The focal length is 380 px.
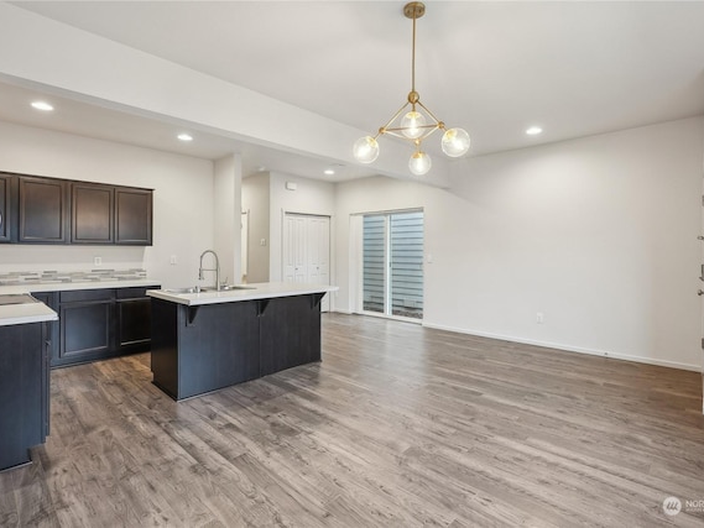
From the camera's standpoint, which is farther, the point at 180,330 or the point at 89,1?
the point at 180,330

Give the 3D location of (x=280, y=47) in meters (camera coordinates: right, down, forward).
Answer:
(-0.51, -1.55, 2.73)

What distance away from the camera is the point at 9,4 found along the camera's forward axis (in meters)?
2.27

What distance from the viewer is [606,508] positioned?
74.1 inches

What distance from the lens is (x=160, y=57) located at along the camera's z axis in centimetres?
287

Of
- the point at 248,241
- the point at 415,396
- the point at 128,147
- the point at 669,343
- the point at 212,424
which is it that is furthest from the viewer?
the point at 248,241

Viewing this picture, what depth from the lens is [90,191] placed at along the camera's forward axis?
4.70 m

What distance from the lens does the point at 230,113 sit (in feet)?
10.8

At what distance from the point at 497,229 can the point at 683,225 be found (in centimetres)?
208

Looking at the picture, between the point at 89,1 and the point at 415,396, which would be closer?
the point at 89,1

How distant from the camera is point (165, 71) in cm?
291

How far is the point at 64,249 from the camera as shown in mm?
4757

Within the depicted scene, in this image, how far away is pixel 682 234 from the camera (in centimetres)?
412

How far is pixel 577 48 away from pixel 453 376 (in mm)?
3012

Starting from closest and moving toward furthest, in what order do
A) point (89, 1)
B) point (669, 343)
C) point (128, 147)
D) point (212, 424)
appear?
point (89, 1)
point (212, 424)
point (669, 343)
point (128, 147)

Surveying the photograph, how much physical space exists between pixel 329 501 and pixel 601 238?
4445mm

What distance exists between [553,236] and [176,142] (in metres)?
5.11

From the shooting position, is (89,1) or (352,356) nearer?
(89,1)

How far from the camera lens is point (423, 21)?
239cm

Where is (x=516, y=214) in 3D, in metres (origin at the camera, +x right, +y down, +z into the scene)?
(2.34, -0.70, 5.36)

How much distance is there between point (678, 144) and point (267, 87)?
14.5ft

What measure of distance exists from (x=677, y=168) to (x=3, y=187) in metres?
7.35

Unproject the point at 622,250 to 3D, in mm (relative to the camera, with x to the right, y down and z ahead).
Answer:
(3236, -161, 4484)
